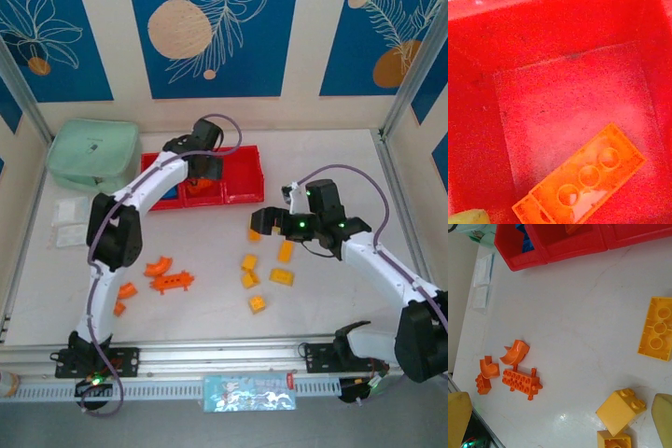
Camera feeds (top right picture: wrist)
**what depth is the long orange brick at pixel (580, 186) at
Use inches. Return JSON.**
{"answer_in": 6.8}

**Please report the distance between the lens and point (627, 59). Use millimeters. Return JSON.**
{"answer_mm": 198}

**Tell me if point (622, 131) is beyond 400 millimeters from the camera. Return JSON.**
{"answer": false}

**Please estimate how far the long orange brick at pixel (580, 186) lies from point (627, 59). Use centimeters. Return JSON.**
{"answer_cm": 8.6}

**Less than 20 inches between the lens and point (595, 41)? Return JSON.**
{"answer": true}

